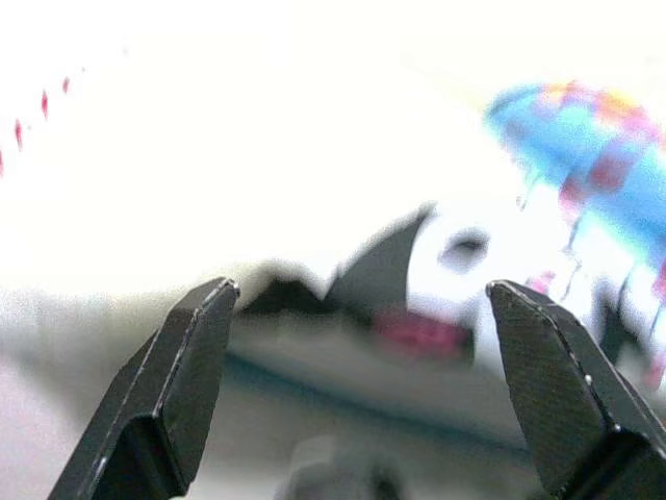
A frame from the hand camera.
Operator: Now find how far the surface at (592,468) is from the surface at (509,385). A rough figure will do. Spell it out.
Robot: twenty-nine millimetres
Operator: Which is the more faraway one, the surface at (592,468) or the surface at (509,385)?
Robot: the surface at (509,385)
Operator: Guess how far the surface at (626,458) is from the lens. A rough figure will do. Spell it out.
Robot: sixty-five millimetres
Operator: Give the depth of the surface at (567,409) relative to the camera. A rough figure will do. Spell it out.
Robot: seventy-four millimetres
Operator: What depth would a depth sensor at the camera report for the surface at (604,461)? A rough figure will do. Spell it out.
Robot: sixty-seven millimetres
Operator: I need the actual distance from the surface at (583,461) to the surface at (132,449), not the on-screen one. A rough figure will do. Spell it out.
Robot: seventy-four millimetres
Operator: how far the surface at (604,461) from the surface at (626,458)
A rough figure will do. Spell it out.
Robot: four millimetres
